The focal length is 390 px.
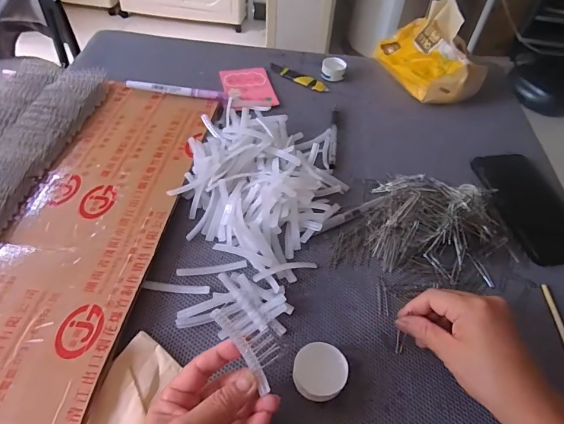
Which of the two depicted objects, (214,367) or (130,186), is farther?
(130,186)

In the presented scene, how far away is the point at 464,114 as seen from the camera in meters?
0.578

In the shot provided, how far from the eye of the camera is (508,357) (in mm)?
259

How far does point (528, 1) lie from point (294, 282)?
2.496m

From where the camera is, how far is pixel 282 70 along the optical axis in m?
0.623

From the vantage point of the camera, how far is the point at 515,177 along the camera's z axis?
0.509 metres

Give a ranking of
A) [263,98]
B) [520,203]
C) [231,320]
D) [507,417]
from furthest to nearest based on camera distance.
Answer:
[263,98]
[520,203]
[231,320]
[507,417]

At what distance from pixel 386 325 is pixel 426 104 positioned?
14.59 inches

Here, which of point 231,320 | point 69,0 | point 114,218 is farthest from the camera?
point 69,0

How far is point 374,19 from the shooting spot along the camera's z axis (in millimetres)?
2038

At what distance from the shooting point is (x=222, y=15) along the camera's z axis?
220.1 cm

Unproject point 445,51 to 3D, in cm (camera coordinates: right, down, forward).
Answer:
(24.0, -23.5, 57.4)

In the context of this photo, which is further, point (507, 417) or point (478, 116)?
point (478, 116)

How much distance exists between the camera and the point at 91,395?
296 mm

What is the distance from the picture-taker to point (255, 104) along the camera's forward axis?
561mm

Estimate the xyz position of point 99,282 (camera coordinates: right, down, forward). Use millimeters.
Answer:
(-164, 64, 358)

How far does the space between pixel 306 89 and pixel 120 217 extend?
1.116 feet

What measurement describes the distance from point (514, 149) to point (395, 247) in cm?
26.0

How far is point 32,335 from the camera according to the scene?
326 millimetres

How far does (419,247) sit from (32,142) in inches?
17.67

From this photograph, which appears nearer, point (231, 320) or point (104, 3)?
point (231, 320)

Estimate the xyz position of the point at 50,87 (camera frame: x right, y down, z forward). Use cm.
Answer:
(-30.2, -16.2, 53.2)

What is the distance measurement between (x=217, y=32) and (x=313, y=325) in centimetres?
219.3
